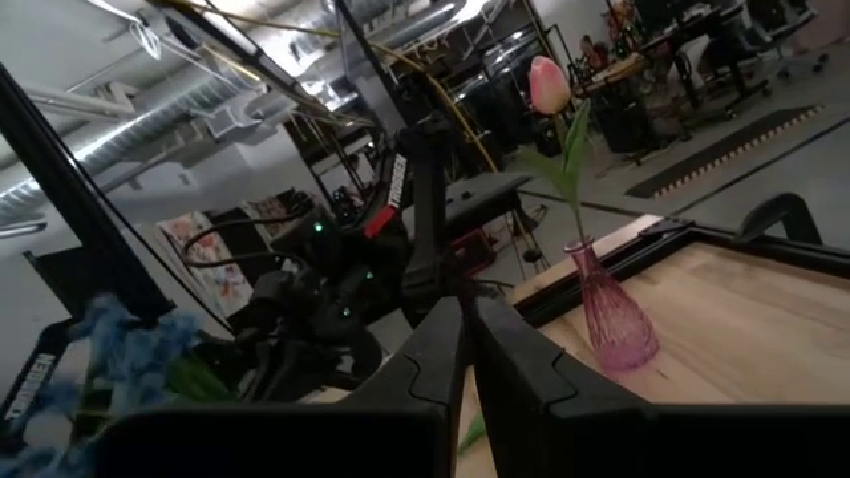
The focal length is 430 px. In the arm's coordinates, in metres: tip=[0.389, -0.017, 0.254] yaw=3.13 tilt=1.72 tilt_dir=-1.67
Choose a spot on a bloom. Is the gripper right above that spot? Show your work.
Bloom: at (547, 80)
Spot straight below the gripper: below the picture
Gap right in the picture ~ 0.130 m
Gap up in the picture ~ 0.279 m
Picture right, in the arm's axes = (cos(yaw), sin(yaw)) = (cos(3.13), sin(3.13)) = (-1.000, 0.012)
Picture up, in the arm's axes = (-sin(yaw), cos(yaw)) = (-0.012, -1.000)
Move = gap right * picture right + gap up * picture up = 0.130 * (-1.000, 0.012) + 0.279 * (-0.012, -1.000) = (-0.133, -0.277) m
Goal = tip + move = (0.389, -0.017) + (-0.133, -0.277) = (0.256, -0.294) m
Length of the move = sqrt((-0.133)**2 + (-0.277)**2) = 0.307 m
Lined up (within 0.02 m)? 0.307 >= 0.02, so no
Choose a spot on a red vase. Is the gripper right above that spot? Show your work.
Red vase: at (624, 340)
Spot straight below the gripper: below the picture
Gap right in the picture ~ 0.101 m
Gap up in the picture ~ 0.323 m
Picture right, in the arm's axes = (cos(yaw), sin(yaw)) = (cos(3.13), sin(3.13)) = (-1.000, 0.012)
Picture up, in the arm's axes = (-sin(yaw), cos(yaw)) = (-0.012, -1.000)
Move = gap right * picture right + gap up * picture up = 0.101 * (-1.000, 0.012) + 0.323 * (-0.012, -1.000) = (-0.105, -0.322) m
Goal = tip + move = (0.389, -0.017) + (-0.105, -0.322) = (0.284, -0.339) m
Length of the move = sqrt((-0.105)**2 + (-0.322)**2) = 0.339 m
Lined up (within 0.02 m)? 0.339 >= 0.02, so no
